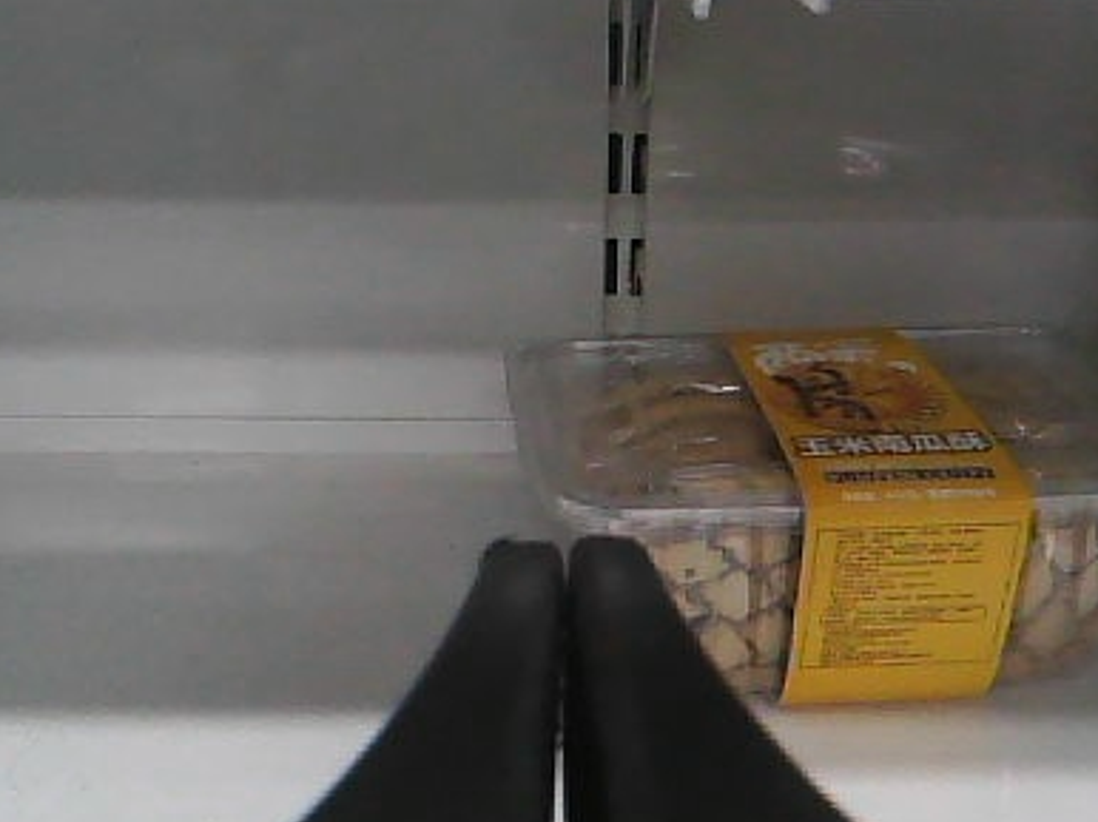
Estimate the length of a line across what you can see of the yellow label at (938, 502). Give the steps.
Real span ~ 7.4 cm
Opposite edges: (803, 523), (1031, 489)
Apparent span = sqrt((1031 - 803)**2 + (523 - 489)**2) = 231 px
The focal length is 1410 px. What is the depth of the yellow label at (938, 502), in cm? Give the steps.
Depth = focal length * real span / apparent span = 1410 * 7.4 / 231 = 45.2 cm
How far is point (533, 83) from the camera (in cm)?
61.6
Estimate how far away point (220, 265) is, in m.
0.65
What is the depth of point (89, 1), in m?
0.61
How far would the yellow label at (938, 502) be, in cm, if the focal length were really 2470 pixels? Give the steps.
Depth = focal length * real span / apparent span = 2470 * 7.4 / 231 = 79.1 cm
